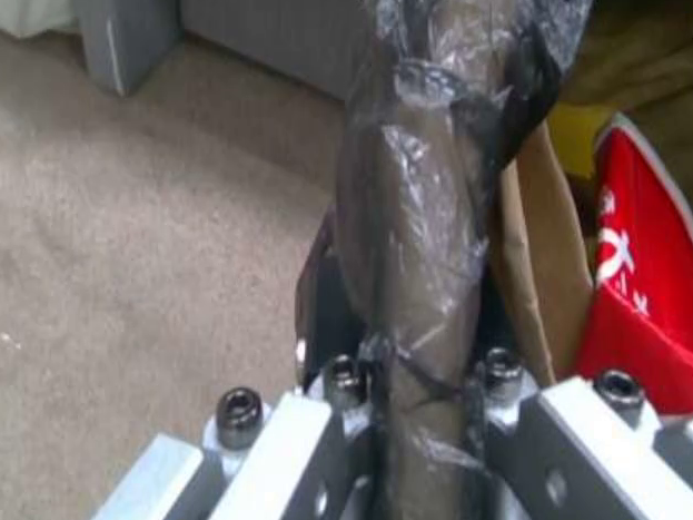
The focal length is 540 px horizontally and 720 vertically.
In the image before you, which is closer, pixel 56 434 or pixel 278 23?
pixel 56 434

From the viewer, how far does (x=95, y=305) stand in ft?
1.549

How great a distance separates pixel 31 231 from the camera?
1.628 feet

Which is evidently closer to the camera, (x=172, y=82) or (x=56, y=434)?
(x=56, y=434)

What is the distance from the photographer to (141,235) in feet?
1.702

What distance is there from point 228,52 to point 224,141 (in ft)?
0.409

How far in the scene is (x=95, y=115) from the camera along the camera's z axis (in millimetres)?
584

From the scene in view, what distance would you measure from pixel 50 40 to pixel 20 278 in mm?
278

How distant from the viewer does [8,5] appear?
1.866ft

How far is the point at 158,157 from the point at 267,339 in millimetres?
199

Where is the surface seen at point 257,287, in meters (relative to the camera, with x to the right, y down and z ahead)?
(-0.085, 0.019, 0.520)

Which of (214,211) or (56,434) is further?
(214,211)

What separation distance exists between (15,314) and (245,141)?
0.262 m

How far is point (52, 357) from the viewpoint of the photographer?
44.3 centimetres

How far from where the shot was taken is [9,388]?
42.5 centimetres

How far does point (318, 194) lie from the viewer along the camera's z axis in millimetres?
598

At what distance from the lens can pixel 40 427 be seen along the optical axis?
41.5cm

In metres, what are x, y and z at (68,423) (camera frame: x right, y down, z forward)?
(-0.214, 0.094, 0.420)

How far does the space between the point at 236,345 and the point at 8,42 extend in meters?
0.413

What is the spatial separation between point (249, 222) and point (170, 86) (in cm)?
18.5

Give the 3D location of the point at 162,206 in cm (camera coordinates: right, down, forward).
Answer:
(-18.4, -4.1, 54.1)
